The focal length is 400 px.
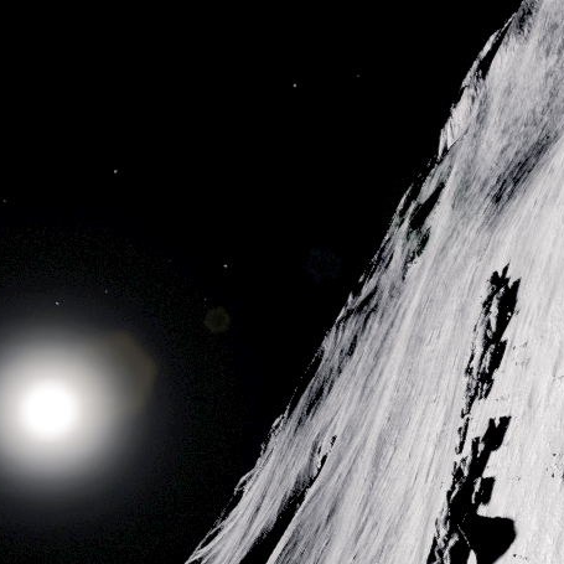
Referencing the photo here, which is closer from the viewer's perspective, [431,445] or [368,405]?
[431,445]

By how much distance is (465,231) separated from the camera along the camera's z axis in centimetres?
5201

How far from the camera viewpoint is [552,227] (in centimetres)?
1093

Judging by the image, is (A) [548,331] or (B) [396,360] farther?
(B) [396,360]

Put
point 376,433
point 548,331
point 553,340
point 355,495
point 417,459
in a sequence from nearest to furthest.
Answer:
point 553,340, point 548,331, point 417,459, point 355,495, point 376,433

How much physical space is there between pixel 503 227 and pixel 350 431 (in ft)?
199

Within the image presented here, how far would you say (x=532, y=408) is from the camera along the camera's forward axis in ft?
21.3

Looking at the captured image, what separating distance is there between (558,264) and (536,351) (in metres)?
2.01

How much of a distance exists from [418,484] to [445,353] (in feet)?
32.1

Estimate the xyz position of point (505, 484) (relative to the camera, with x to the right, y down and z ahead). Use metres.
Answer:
(3.58, 3.27, 6.44)

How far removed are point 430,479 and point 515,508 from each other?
18.2 metres

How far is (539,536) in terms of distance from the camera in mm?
4299

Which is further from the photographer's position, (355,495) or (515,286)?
(355,495)

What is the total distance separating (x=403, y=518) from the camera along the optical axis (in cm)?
2330

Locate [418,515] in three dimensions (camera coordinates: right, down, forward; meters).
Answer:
(7.23, 12.42, 20.96)

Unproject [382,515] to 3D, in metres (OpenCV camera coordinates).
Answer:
(7.06, 16.47, 27.67)

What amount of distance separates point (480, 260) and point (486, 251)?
3.43 ft

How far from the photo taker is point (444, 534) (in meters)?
8.42

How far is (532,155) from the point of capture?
40755 mm

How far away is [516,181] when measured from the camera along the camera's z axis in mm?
37814

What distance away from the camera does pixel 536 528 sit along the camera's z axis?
448cm

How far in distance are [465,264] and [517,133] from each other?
1620 inches

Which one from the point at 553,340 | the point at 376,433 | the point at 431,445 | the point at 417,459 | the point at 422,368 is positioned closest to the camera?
the point at 553,340
